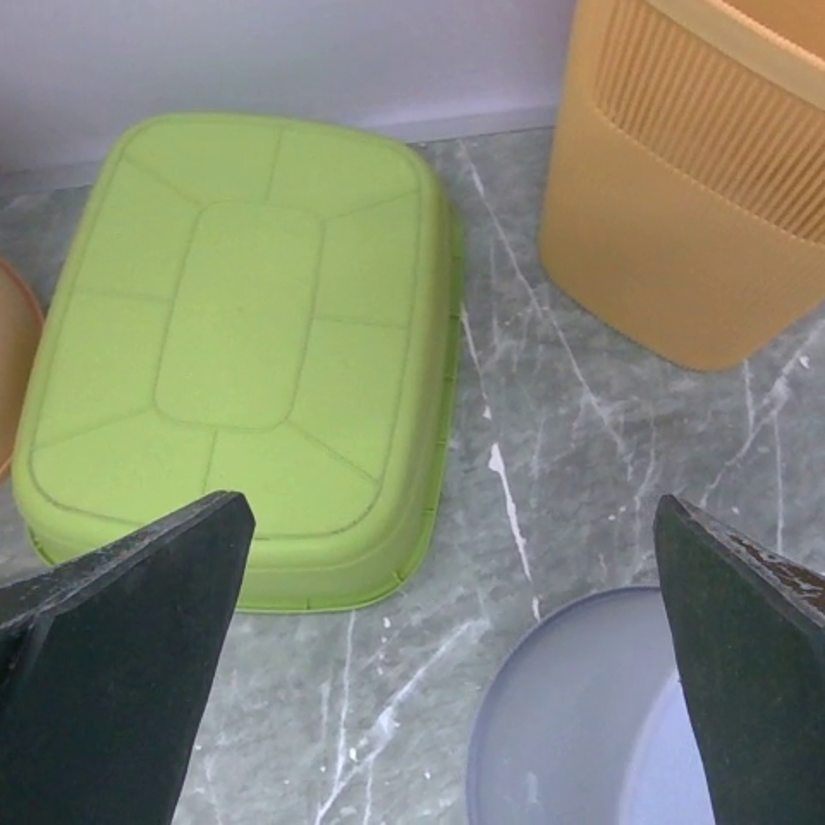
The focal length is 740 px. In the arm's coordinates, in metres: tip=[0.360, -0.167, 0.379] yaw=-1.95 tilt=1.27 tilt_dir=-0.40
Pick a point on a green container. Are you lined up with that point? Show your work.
Green container: at (246, 360)
Where the gripper would land if lowered straight down: (422, 650)
Error right in the image ≈ -0.119 m
Error up in the image ≈ 0.166 m
Image right, in the arm's axes = (cos(yaw), sin(yaw)) = (cos(-1.95), sin(-1.95)) = (-0.370, -0.929)
Image up, in the arm's axes = (-sin(yaw), cos(yaw)) = (0.929, -0.370)
Move = error right × image right + error up × image up = -0.119 × (-0.370, -0.929) + 0.166 × (0.929, -0.370) = (0.198, 0.049) m
Target = tip + move = (0.360, -0.167) + (0.198, 0.049) = (0.558, -0.118) m
Length of the move = √(0.198² + 0.049²) = 0.204 m
Lined up (within 0.02 m)? 0.204 ≥ 0.02, so no
